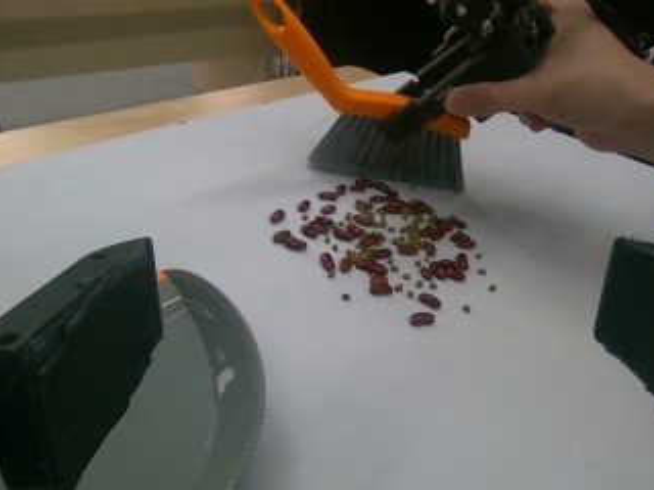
Could you estimate how far the point at <618, 382> is from the camera, in cm? Answer in JSON.
Answer:
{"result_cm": 25.4}
Is the point at <50, 192> more in the foreground than the point at <262, 164>? Answer in JSON.
Answer:
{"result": true}
From where this photo was taken, how far away is the point at <219, 388>, in cm? Answer in JSON.
Answer:
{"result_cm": 21.2}
Estimate depth: the point at <544, 160>. Measure in cm. Answer in JSON.
Answer:
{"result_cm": 49.9}
For this image, determine the depth of the point at <95, 158>. Measure in cm. Answer in JSON.
Answer:
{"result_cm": 37.4}
From this vantage point, how far off is the point at <493, 84>, in cm? Answer in JSON.
Answer:
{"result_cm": 30.0}
